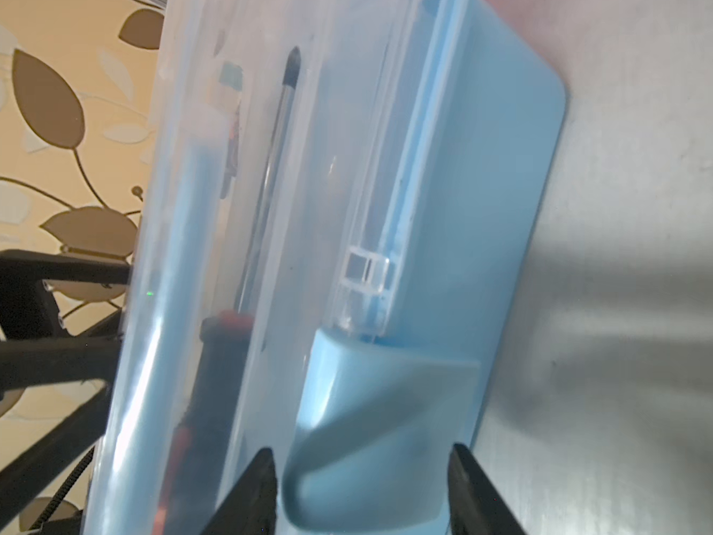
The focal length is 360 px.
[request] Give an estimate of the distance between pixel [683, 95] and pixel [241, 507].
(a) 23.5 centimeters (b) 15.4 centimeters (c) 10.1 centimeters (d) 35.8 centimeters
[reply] b
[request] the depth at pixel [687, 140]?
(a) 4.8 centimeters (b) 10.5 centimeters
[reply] b
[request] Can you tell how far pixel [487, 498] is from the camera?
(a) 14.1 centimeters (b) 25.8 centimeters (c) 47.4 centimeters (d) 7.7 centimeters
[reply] d
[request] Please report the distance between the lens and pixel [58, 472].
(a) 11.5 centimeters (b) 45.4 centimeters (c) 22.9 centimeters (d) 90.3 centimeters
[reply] a
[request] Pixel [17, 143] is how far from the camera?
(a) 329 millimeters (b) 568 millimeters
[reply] b
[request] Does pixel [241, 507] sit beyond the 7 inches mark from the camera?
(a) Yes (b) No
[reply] b
